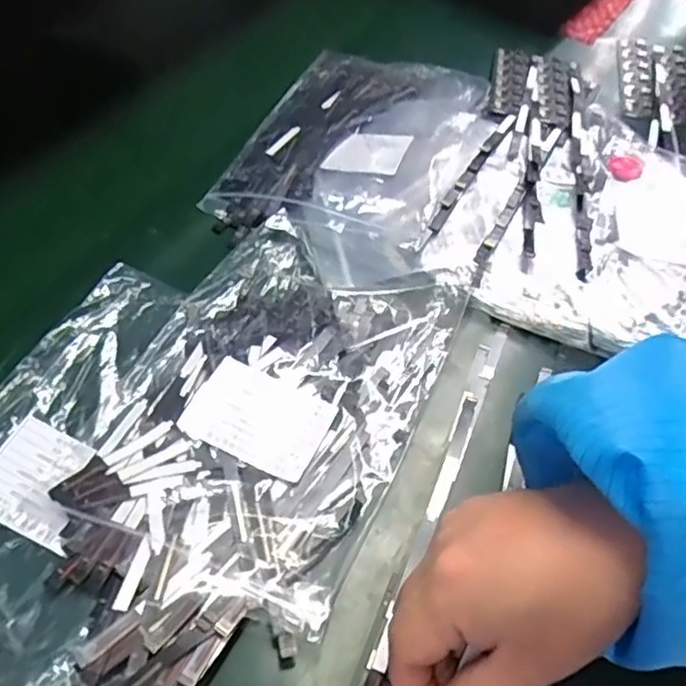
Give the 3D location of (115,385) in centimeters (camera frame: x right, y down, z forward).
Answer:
(-12.4, 2.3, 34.8)

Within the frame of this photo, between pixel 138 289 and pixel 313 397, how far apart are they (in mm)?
133

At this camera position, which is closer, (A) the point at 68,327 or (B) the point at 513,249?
(A) the point at 68,327

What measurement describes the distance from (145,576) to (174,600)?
0.057ft

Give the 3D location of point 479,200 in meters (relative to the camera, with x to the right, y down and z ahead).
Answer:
(0.093, -0.097, 0.435)

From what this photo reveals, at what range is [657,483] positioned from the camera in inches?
7.67

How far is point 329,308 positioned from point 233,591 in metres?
0.17

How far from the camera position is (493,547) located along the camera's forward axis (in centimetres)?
22.2

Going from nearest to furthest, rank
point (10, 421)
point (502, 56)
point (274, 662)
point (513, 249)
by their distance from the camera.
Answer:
point (274, 662), point (10, 421), point (513, 249), point (502, 56)

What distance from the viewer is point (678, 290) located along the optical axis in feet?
1.29

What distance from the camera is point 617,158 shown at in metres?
0.48

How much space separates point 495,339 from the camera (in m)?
0.39

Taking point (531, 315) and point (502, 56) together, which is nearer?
point (531, 315)

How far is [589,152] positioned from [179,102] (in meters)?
0.95

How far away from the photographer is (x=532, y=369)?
38.0cm

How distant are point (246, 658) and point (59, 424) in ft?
0.51

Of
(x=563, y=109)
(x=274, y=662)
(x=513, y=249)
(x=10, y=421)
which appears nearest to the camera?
(x=274, y=662)

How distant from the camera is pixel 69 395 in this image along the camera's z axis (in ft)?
1.12

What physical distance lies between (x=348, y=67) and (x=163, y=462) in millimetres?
398

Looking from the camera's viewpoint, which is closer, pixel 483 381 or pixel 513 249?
pixel 483 381

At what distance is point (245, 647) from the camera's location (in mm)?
263

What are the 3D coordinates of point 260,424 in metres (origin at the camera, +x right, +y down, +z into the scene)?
(-0.043, 0.042, 0.334)

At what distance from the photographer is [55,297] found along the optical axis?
0.62 metres
